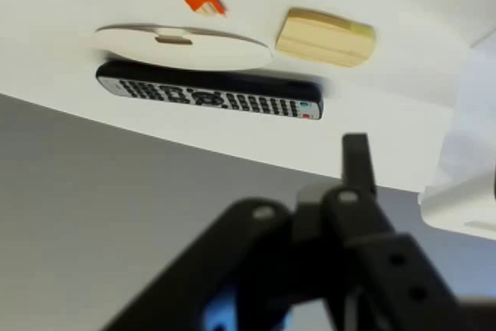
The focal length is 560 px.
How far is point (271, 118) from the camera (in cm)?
58.0
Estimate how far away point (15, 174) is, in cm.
89.4
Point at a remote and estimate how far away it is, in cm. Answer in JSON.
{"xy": [209, 93], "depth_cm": 49.6}
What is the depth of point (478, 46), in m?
0.39
